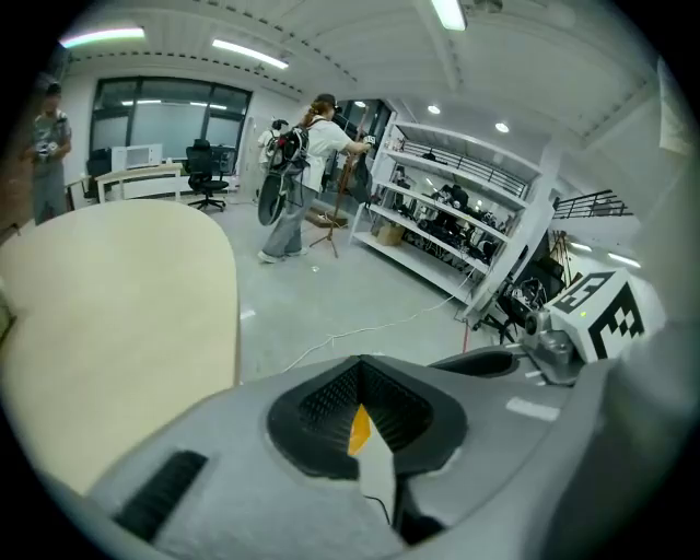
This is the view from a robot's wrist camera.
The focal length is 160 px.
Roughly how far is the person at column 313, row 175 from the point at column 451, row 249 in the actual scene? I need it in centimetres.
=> 164.4 cm
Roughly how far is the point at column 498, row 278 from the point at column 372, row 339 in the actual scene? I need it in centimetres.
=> 190.1 cm
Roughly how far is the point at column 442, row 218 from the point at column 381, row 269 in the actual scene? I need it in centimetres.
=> 127.3 cm
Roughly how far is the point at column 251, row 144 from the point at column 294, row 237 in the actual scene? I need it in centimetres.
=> 313.3 cm
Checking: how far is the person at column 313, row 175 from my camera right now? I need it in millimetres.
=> 1189 mm
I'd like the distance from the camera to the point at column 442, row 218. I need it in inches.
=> 88.9 in
